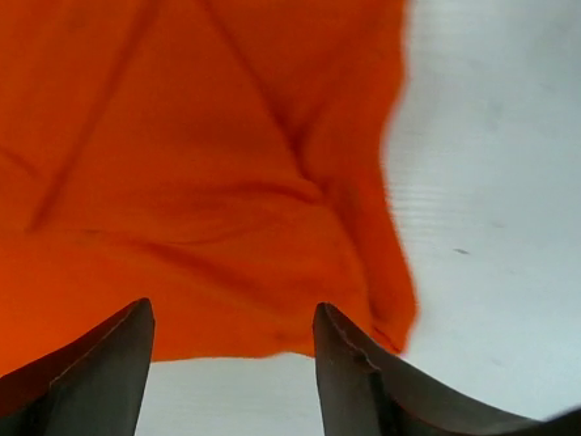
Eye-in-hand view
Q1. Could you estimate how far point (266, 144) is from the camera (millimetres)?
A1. 246 millimetres

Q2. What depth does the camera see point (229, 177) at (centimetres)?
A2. 24.8 centimetres

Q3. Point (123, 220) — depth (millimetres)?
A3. 255 millimetres

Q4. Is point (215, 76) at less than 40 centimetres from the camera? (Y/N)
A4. Y

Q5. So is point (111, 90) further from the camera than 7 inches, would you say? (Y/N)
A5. Y

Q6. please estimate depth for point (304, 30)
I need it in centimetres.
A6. 23.0 centimetres

